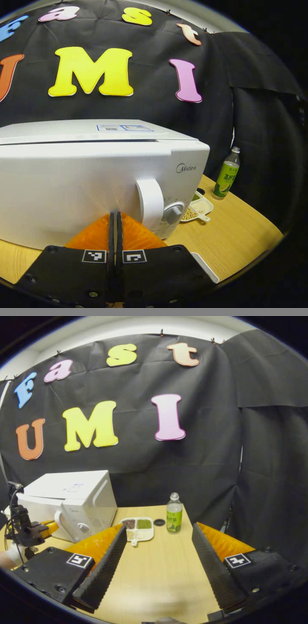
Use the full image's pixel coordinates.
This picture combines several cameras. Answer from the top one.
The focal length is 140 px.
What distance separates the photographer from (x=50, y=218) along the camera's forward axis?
10.3 cm

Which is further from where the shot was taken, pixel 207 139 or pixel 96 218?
pixel 207 139

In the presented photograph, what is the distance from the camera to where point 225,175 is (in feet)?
1.308

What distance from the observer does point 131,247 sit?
0.242 ft

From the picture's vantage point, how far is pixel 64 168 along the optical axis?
95 mm

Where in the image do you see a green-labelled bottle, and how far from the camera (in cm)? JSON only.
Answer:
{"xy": [226, 174], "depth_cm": 39.7}

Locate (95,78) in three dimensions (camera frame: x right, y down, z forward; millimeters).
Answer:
(-202, -338, 421)

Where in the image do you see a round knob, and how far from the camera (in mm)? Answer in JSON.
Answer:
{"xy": [174, 212], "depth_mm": 172}

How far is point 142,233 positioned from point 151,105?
21.75 inches

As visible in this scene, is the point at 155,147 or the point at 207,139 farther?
the point at 207,139

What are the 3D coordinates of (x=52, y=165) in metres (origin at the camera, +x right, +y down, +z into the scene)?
(-0.082, 0.011, 0.089)

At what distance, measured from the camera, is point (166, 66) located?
1.789ft

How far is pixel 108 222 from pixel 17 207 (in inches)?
4.21

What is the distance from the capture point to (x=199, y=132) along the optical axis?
71.5 centimetres

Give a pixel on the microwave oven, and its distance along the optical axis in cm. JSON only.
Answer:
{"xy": [68, 183], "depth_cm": 10.0}

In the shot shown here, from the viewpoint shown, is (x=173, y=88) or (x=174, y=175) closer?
(x=174, y=175)

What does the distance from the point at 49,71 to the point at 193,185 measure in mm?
604

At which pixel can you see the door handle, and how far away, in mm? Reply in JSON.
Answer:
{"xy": [151, 203], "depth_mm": 120}

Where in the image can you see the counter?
(231,240)

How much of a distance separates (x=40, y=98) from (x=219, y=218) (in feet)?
2.452

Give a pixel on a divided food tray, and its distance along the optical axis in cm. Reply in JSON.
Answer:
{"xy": [199, 207], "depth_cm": 36.6}

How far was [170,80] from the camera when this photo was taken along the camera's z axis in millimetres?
565

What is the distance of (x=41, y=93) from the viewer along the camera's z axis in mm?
322
